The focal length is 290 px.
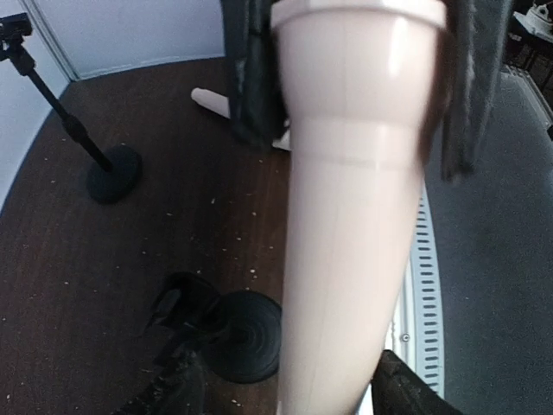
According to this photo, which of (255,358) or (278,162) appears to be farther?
(278,162)

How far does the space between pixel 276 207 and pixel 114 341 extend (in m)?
0.29

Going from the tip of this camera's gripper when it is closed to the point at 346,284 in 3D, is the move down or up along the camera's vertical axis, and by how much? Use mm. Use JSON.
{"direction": "up", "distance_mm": 37}

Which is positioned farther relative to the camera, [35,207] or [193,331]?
[35,207]

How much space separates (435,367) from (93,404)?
0.45 m

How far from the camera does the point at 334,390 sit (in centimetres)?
7.5

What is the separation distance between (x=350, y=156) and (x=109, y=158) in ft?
1.65

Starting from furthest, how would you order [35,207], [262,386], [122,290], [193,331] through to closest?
[35,207] > [122,290] > [262,386] > [193,331]

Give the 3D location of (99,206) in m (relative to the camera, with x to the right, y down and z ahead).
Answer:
(-0.305, -0.017, 0.417)

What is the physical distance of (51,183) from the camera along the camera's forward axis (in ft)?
1.47

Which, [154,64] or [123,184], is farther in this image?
[154,64]

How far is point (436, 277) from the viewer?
1.122 feet

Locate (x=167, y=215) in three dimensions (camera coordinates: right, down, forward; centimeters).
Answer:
(-17.0, -0.1, 40.3)

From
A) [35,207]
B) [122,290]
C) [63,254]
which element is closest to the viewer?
[122,290]

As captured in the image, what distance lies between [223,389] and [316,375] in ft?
0.94

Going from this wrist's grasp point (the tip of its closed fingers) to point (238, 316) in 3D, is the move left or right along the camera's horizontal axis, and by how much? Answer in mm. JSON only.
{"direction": "left", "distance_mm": 54}

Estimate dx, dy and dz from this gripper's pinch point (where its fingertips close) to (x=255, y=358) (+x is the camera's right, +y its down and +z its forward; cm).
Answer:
(-3.4, 10.9, 21.1)

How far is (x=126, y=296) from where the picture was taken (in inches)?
13.81

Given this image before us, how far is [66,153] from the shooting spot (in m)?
0.48

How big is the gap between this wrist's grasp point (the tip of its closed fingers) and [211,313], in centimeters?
7.1

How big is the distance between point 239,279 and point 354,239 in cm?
31.5

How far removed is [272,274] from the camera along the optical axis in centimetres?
36.0

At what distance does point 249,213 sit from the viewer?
39.8 centimetres

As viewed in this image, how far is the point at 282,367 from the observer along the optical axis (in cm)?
8.2

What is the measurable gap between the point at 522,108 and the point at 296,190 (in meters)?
0.73

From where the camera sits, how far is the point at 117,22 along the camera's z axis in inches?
20.44

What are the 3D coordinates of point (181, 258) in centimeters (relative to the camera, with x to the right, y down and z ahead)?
(-13.7, 5.6, 37.3)
